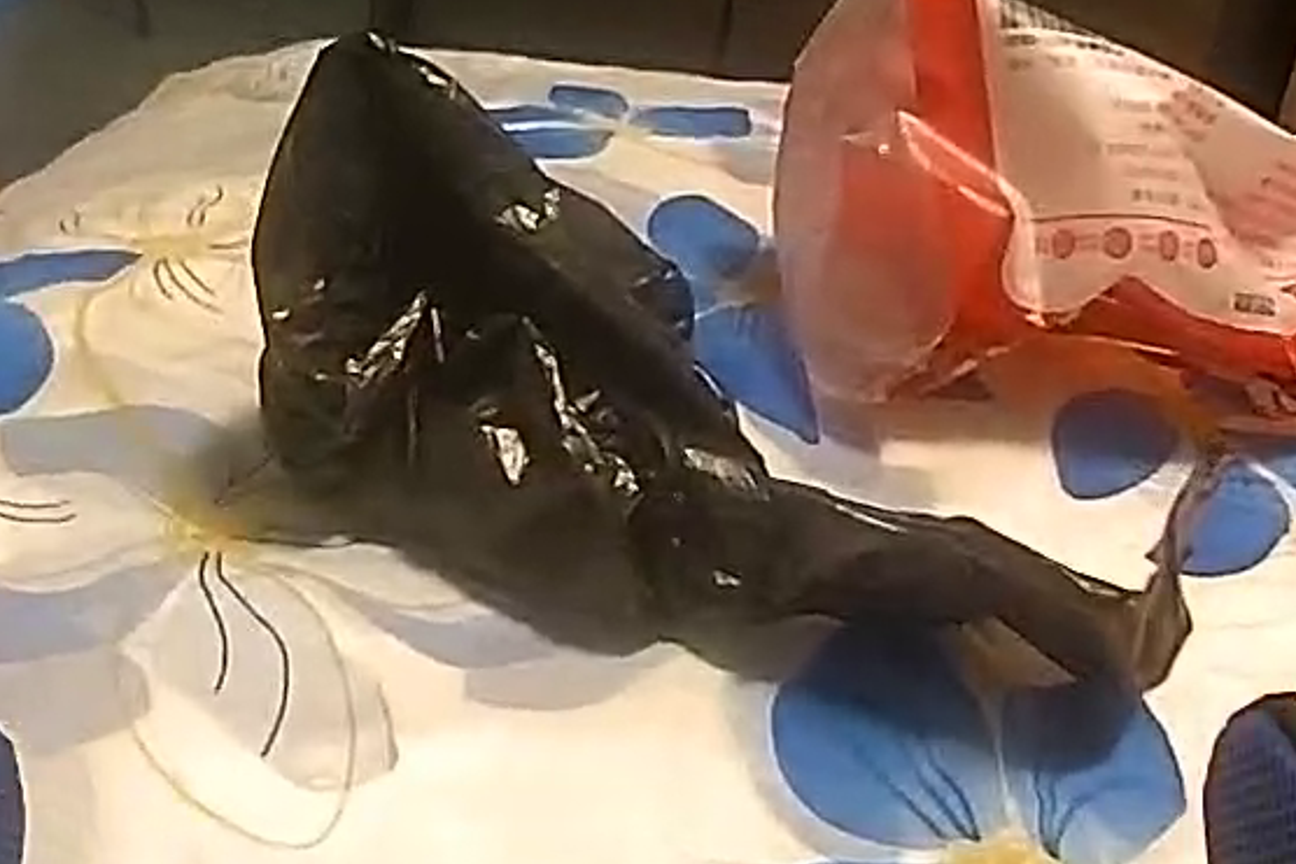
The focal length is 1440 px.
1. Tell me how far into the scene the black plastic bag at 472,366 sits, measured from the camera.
0.227 meters
